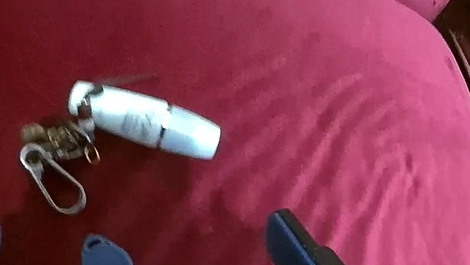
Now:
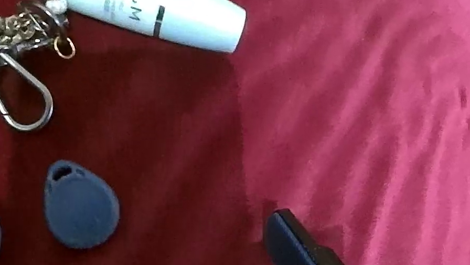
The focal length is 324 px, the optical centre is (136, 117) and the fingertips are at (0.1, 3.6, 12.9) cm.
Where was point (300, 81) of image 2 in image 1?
[260, 173]
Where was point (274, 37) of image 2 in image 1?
[242, 140]
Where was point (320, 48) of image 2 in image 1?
[279, 143]
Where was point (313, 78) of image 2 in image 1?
[271, 169]
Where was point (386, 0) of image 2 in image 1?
[340, 91]
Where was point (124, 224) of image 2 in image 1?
out of view
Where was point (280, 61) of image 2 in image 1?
[246, 159]
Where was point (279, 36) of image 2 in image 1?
[246, 139]
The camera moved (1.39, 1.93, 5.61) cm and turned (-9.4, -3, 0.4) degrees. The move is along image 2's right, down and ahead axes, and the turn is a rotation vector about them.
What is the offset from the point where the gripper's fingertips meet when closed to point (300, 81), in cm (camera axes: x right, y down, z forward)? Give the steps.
Match in image 1: (260, 173)
Lens distortion: too large to triangulate
Depth ≈ 13.4 cm
Right of the camera ≈ 7.5 cm
Down from the camera ≈ -1.7 cm
Offset = (right, down, depth) - fingertips = (7.5, -1.7, 13.4) - (0.1, 3.6, 12.9) = (7.4, -5.3, 0.5) cm
Would closing now pinch that exact spot? no
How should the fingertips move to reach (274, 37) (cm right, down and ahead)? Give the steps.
Match in image 1: (242, 140)
Lens distortion: too large to triangulate
Depth ≈ 14.0 cm
Right of the camera ≈ 6.6 cm
Down from the camera ≈ -3.8 cm
Offset = (right, down, depth) - fingertips = (6.6, -3.8, 14.0) - (0.1, 3.6, 12.9) = (6.5, -7.4, 1.1) cm
Would closing now pinch that exact spot? no
